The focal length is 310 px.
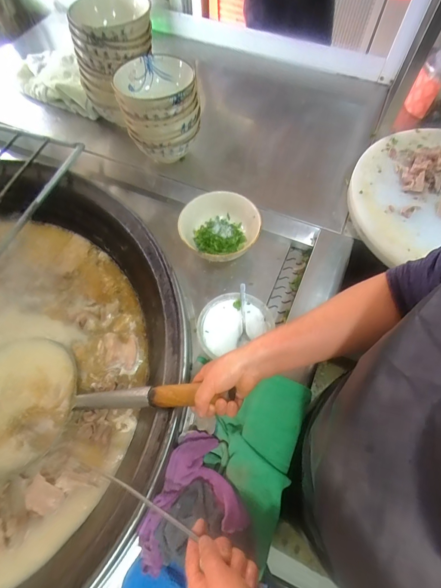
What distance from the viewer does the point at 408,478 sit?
203 millimetres

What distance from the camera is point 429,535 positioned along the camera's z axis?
0.585ft

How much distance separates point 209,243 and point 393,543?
0.557 metres

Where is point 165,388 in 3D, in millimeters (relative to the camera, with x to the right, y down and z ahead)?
(-87, 148, 486)

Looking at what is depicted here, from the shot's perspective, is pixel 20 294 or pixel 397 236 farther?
pixel 20 294

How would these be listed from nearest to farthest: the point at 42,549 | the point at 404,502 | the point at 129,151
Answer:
the point at 404,502 → the point at 42,549 → the point at 129,151

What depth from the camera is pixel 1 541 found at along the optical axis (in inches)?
18.86

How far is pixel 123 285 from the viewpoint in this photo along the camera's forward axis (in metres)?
0.706

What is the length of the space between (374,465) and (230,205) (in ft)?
1.842

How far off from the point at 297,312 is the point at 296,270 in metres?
0.112

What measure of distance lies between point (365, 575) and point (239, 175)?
69.8 centimetres

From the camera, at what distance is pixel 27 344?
0.627m

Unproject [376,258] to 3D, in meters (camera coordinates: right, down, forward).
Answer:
(0.314, -0.072, 0.642)

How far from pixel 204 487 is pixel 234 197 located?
1.755ft

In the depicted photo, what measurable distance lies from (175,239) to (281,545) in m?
1.037

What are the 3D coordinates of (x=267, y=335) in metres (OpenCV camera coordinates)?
(0.062, 0.054, 0.411)

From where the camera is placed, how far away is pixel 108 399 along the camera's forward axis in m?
0.534

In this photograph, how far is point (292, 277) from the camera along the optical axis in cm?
67.0

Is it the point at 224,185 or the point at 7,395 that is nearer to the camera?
the point at 7,395

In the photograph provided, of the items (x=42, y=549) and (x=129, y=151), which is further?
(x=129, y=151)

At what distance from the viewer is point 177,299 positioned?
0.579 meters

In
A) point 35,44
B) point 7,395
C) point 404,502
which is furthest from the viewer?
point 35,44

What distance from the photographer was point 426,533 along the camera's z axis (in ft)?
0.592
